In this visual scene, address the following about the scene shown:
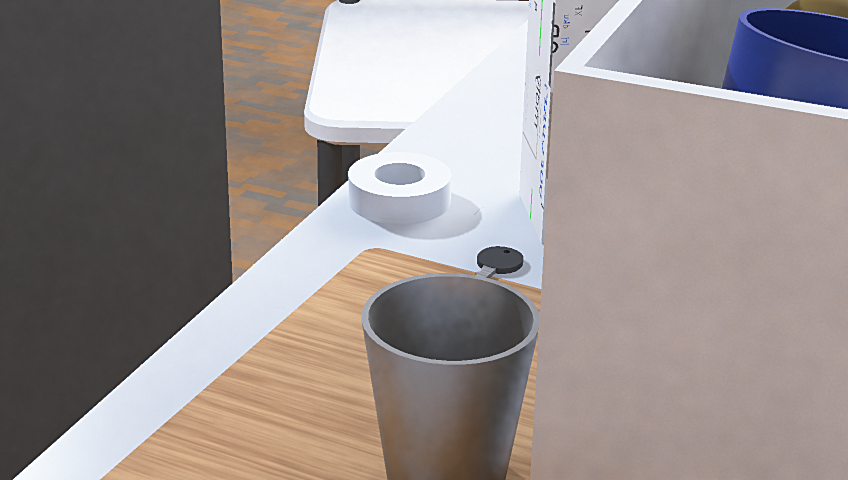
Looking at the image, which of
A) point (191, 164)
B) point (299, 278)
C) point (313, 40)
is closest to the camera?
point (299, 278)

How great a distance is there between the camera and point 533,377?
82.7 cm

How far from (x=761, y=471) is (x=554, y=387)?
9.2 centimetres

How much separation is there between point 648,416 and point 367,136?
3.749 ft

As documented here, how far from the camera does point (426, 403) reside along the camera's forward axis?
2.265 feet

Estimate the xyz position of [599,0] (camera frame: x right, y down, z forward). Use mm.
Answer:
(97, -133, 889)

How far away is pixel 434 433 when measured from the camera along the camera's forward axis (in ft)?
2.295

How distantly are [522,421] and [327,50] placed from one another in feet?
4.032

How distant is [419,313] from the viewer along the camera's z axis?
746mm

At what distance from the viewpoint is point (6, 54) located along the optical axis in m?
1.198

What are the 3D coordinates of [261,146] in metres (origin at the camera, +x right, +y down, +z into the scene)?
(-0.285, -0.164, 2.812)

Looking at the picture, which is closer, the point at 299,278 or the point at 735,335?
the point at 735,335

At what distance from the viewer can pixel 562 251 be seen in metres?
0.647

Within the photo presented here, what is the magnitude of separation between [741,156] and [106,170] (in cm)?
85.2

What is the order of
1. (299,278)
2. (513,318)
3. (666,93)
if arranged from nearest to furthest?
(666,93) → (513,318) → (299,278)

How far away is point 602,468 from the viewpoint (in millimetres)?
686

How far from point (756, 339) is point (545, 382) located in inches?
3.75

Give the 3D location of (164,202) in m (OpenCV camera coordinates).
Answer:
(-0.236, -0.034, 1.458)

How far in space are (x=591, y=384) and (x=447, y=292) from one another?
10.3 centimetres

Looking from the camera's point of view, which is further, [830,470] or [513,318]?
[513,318]

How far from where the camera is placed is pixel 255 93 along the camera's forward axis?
3.023 metres

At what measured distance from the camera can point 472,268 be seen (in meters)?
0.929

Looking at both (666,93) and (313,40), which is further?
(313,40)
